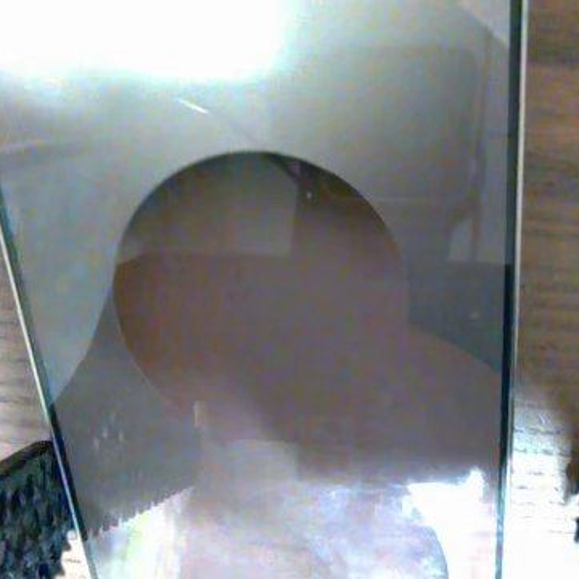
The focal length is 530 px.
Q: wrist camera: gripper needs up or down to point at the phone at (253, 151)?
Options: up | down
A: up
Q: What side-to-side motion aligns the claw with the phone?
A: Left: 1.2 centimetres
Q: How much does the wrist need to advance for the fingertips to be even with the phone?
A: 1.1 centimetres
